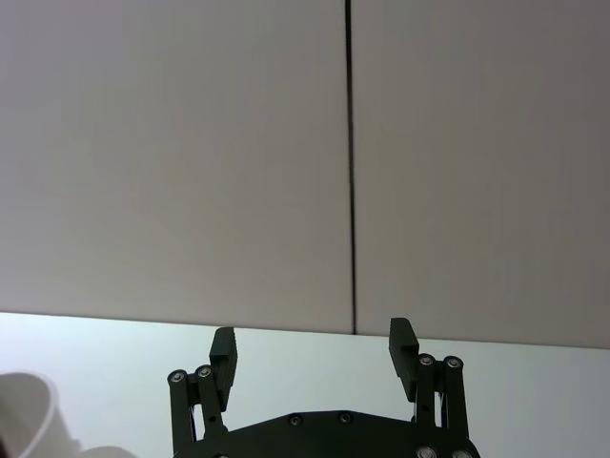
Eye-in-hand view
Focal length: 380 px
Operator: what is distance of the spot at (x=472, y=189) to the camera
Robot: roughly 30 cm
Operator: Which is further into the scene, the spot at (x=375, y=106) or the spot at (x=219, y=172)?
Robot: the spot at (x=219, y=172)
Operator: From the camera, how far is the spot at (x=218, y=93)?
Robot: roughly 29 cm
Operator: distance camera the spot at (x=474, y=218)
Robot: roughly 31 cm
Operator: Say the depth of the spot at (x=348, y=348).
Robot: roughly 39 cm
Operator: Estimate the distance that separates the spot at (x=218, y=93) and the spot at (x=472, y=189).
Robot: roughly 22 cm
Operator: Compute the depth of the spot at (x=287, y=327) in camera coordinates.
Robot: roughly 41 cm
